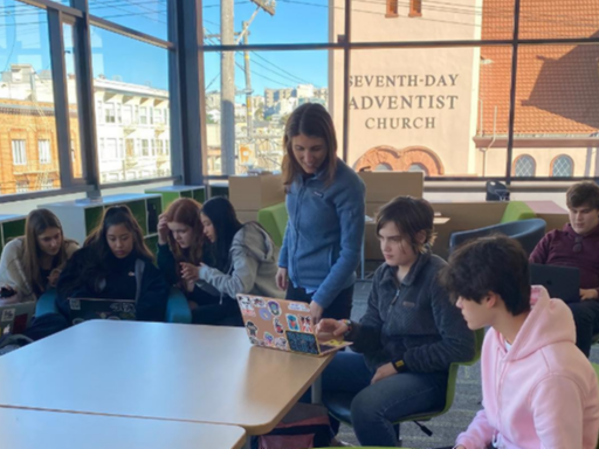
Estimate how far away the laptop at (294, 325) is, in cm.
158.6
